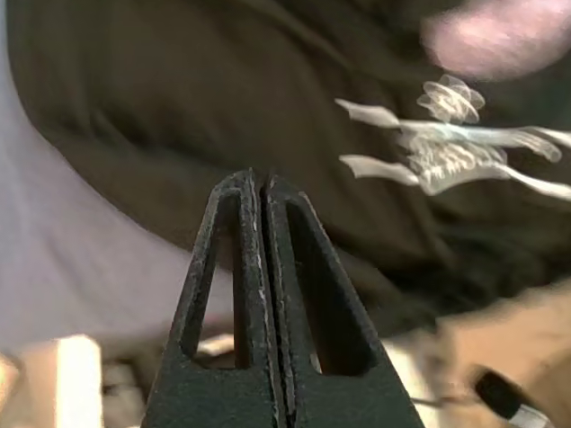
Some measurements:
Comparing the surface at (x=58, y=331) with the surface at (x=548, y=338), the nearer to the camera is the surface at (x=58, y=331).
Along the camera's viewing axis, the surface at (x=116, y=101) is 23 cm out.
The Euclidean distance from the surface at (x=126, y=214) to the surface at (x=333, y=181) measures 9 cm.
